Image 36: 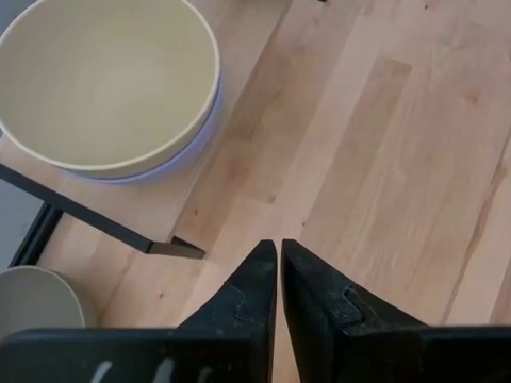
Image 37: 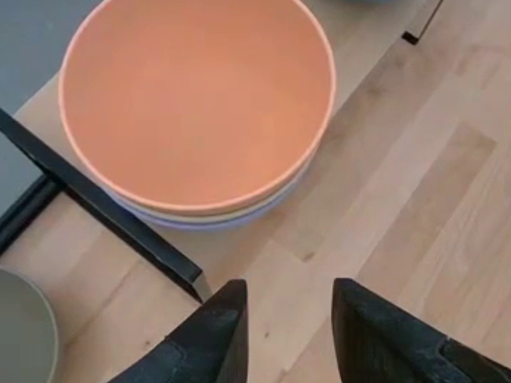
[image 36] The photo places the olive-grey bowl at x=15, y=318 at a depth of 40.6 cm.
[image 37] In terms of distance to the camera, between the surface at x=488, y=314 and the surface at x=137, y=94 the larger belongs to the surface at x=488, y=314.
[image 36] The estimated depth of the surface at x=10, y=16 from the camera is 156.2 cm.
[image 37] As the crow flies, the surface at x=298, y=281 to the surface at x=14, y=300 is 27.1 cm.
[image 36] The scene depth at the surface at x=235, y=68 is 32.2 cm.
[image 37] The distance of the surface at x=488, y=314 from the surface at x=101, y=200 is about 40.2 cm.
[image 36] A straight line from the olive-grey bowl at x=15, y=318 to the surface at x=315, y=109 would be 45.8 cm long.
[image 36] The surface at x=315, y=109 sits 46.6 cm from the camera.
